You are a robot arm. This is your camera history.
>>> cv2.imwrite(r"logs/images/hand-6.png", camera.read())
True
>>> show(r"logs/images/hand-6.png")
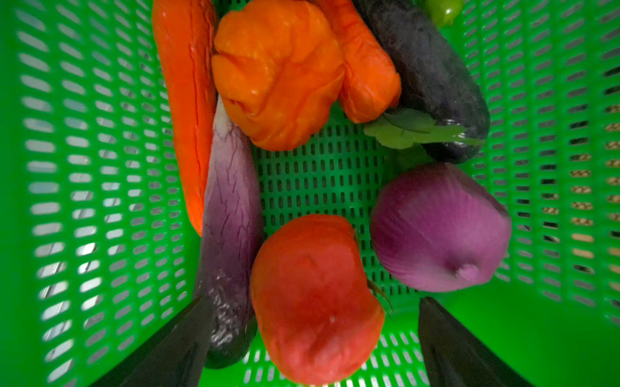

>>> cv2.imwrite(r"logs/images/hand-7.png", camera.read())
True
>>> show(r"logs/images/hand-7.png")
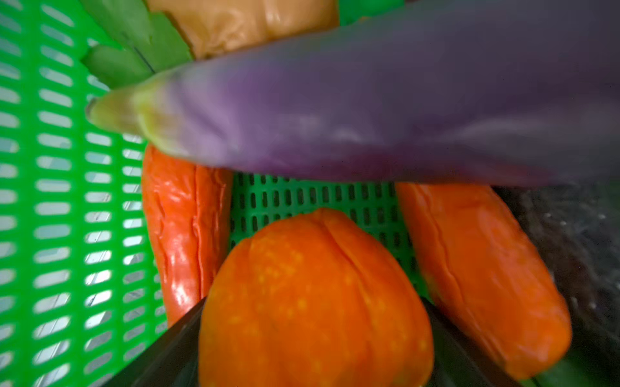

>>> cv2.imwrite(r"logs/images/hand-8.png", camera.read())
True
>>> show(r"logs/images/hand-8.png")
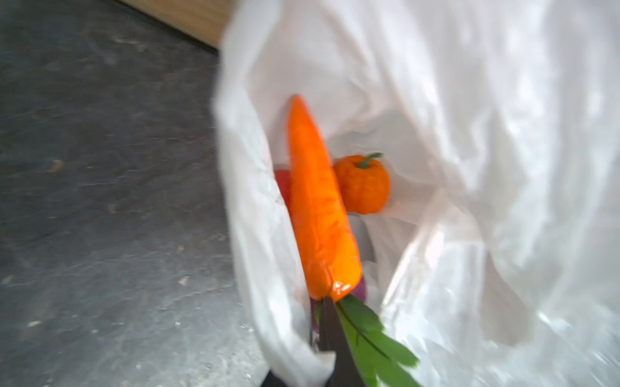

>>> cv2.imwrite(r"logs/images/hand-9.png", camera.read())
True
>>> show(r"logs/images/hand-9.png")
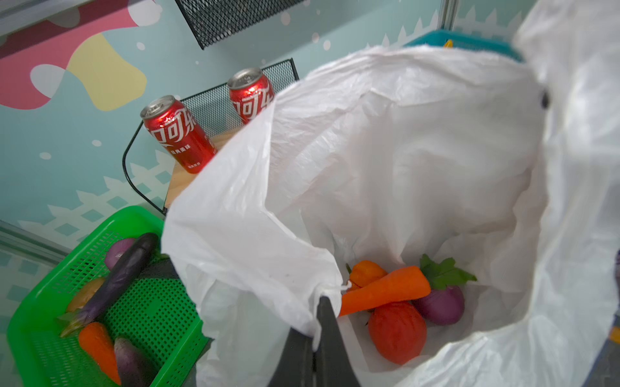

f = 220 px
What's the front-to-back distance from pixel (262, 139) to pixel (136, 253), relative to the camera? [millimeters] About 315mm.
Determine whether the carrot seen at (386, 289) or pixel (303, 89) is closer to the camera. Pixel (303, 89).
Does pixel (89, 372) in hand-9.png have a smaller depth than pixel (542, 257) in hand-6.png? No.
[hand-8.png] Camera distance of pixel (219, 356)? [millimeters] About 184mm.
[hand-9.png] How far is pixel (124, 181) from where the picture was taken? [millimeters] About 510mm.
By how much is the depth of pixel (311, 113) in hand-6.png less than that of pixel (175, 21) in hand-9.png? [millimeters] 281mm.
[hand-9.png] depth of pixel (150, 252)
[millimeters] About 457mm.
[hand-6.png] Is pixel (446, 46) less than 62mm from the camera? No.
